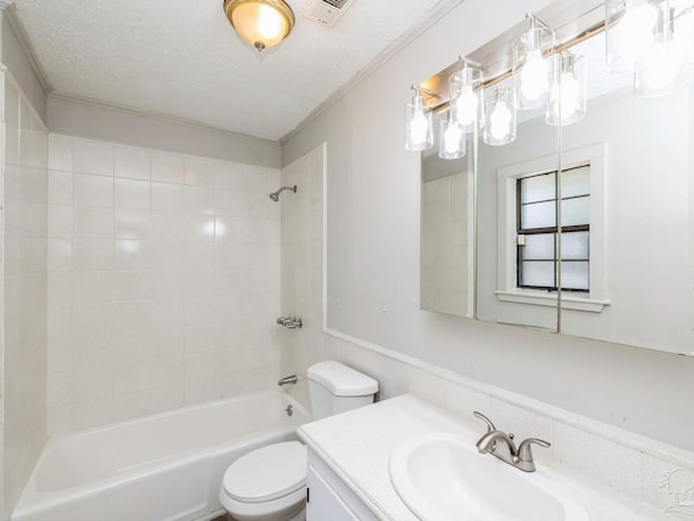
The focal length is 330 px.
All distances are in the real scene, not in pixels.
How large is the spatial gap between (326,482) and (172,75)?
201cm

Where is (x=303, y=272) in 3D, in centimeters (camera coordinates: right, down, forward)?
(-31, 9, 236)

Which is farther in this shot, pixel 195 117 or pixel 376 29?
pixel 195 117

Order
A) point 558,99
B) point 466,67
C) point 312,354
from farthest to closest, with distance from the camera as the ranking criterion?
point 312,354 > point 466,67 > point 558,99

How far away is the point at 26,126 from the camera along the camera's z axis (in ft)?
5.28

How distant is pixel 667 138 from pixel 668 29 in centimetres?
25

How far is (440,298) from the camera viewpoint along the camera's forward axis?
4.21ft

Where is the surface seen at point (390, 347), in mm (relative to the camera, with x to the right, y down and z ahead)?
(211, 410, 1559)

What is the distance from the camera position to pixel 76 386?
2.06 m

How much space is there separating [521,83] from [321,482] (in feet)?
4.51

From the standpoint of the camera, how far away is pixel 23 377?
160 centimetres

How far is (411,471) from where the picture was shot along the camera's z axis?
925 millimetres

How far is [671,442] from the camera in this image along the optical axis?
723mm

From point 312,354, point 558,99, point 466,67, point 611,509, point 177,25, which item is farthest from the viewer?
point 312,354

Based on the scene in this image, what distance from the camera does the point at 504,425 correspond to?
1050mm

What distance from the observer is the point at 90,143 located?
209cm

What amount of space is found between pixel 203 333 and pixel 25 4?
1893mm

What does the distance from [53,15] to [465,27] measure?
64.3 inches

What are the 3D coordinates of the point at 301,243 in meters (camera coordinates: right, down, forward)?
(-0.32, -0.12, 2.39)

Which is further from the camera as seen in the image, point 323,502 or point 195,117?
point 195,117

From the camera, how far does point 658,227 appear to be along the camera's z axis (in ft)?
2.41

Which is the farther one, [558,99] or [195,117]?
[195,117]

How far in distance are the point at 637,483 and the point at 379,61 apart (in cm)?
179
